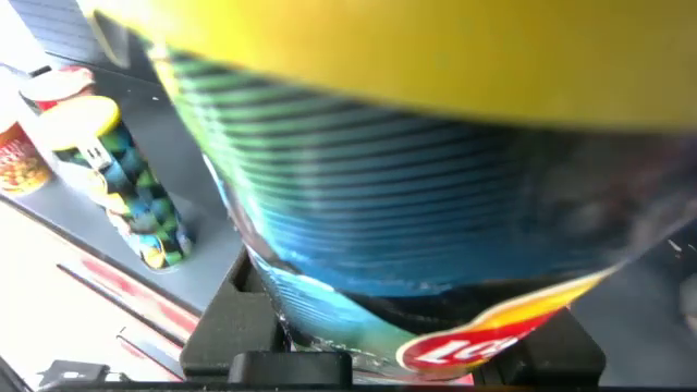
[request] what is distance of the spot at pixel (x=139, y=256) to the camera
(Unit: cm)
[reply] Approx. 43.0 cm
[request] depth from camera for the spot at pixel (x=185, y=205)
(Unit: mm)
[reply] Approx. 528 mm
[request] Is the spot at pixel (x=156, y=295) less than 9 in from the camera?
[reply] No
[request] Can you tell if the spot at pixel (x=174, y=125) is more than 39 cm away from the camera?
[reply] Yes
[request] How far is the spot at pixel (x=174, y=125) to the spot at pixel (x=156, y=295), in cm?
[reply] Approx. 37.9 cm
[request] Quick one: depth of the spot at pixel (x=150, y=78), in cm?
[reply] Approx. 72.4 cm
